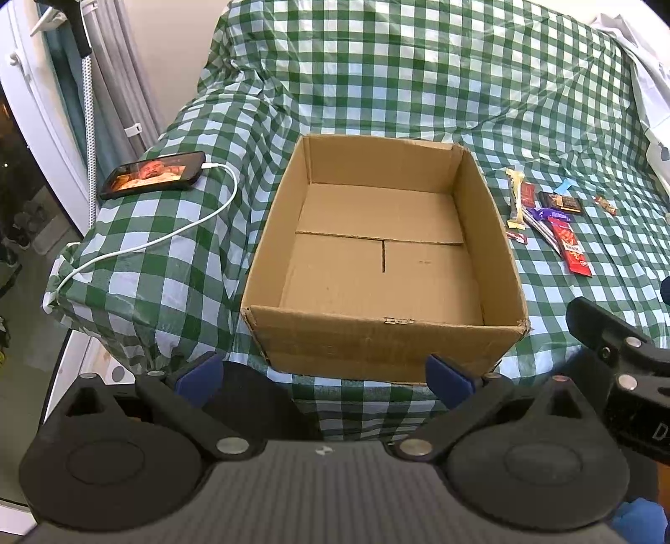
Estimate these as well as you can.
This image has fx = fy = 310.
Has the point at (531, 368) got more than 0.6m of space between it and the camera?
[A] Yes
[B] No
[B]
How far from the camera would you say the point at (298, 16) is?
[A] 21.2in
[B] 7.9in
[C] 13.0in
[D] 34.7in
[A]
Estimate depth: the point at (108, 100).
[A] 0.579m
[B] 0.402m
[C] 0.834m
[A]
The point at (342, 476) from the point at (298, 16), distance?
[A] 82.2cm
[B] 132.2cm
[A]
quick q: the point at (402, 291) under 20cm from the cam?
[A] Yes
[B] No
[B]
